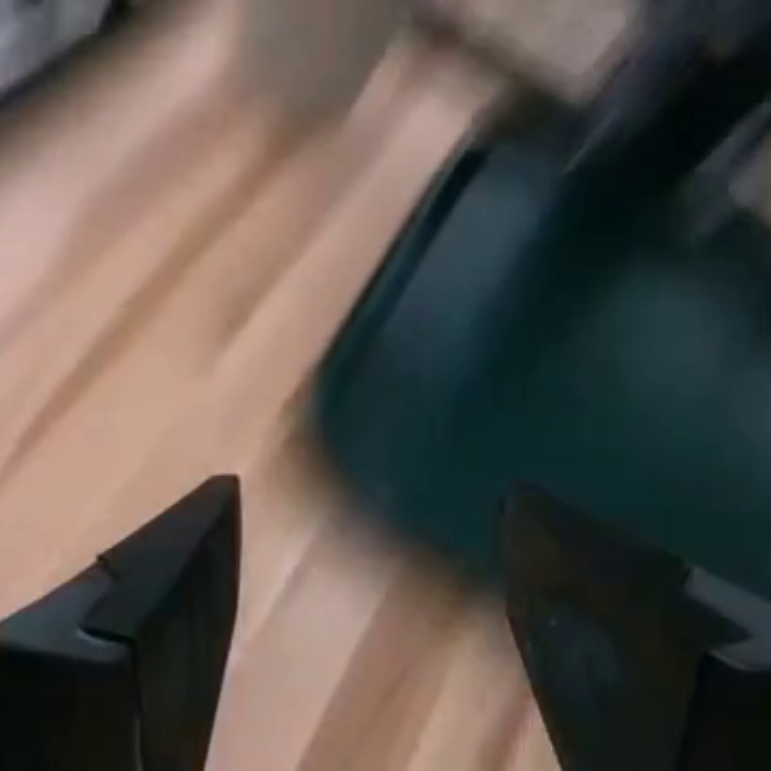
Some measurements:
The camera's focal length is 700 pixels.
[request] Horizontally speaking, is the plate at [575, 386] right of the tool tip?
[reply] Yes
[request] Determine the axial distance between the fingertips and the plate at [575, 386]. Roughly is fine.
[reply] 33 centimeters
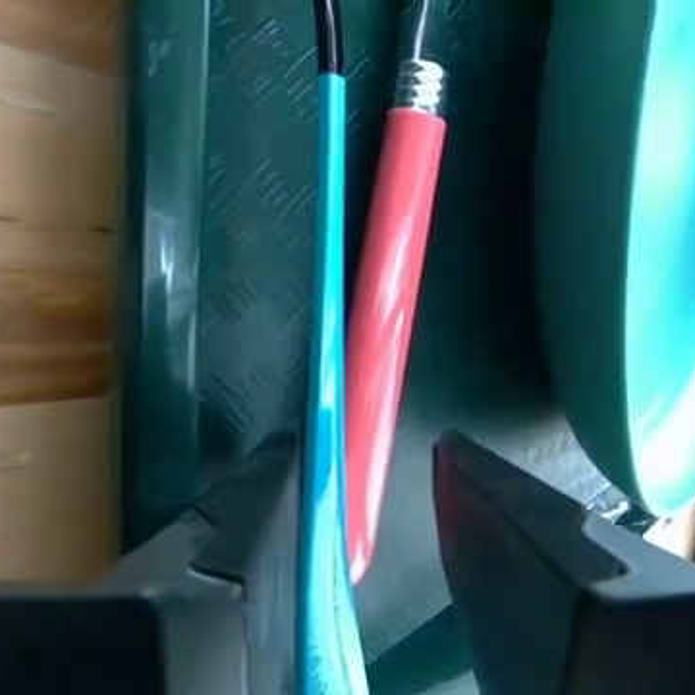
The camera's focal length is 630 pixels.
[request] Horizontally speaking, is the round teal-green plate at [686, 251] right of the tool tip?
[reply] Yes
[request] Determine the axial distance between the fingertips and the round teal-green plate at [686, 251]. Roughly is fine.
[reply] 16 centimeters
